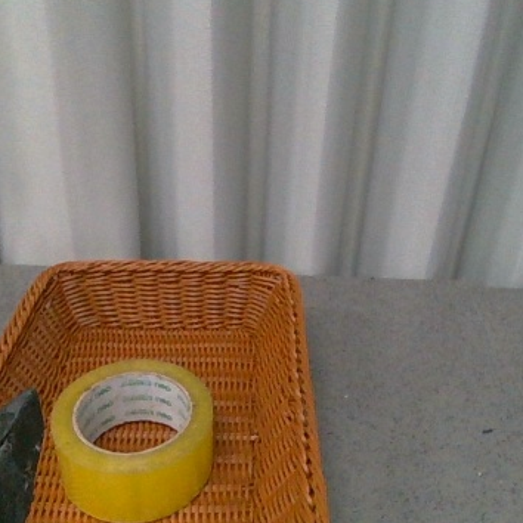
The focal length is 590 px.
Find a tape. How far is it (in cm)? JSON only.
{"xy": [141, 486], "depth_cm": 36.5}
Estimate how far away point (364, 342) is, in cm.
58.3
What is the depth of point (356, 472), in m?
0.441
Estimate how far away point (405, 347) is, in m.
0.576
